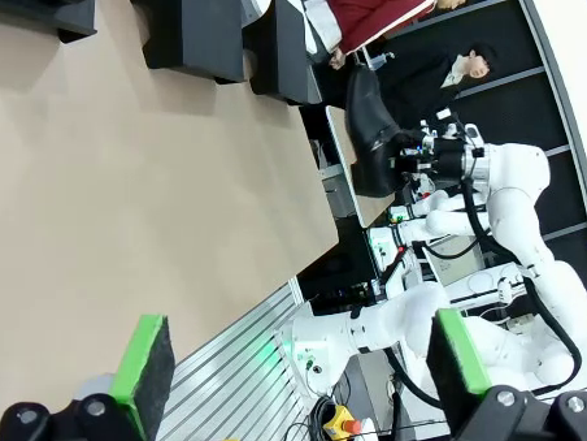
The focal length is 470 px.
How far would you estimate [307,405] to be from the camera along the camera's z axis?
113.0cm

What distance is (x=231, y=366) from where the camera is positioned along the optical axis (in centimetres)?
91.7

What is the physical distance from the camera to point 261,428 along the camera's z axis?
0.932 meters

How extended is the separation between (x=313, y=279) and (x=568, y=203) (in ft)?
9.974

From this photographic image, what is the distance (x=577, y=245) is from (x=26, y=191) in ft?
15.180

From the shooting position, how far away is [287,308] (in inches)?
47.09

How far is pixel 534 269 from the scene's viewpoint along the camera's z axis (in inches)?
33.56

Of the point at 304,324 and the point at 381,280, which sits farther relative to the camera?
the point at 381,280

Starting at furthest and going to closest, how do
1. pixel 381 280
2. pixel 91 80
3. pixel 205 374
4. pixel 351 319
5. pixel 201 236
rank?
1. pixel 381 280
2. pixel 351 319
3. pixel 205 374
4. pixel 201 236
5. pixel 91 80

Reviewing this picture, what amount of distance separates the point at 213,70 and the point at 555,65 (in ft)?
12.902

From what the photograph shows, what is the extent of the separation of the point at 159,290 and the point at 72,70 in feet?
0.955

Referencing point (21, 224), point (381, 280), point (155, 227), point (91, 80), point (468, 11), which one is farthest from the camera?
point (468, 11)

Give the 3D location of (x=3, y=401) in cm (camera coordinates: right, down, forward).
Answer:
(-24.5, 15.6, 32.6)

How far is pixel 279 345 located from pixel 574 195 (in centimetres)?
394.2

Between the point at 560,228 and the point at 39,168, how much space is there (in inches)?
181.35

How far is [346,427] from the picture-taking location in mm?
1143

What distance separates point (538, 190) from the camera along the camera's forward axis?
85.8cm

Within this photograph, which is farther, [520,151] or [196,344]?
[520,151]

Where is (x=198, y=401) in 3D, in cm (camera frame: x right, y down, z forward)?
(-16.9, 32.1, 78.4)

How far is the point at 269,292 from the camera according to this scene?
0.844m

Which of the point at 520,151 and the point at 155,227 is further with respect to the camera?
the point at 520,151

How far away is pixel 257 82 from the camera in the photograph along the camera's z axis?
102.1 centimetres

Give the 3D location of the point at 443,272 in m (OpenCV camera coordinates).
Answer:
(1.064, 0.378, 3.227)
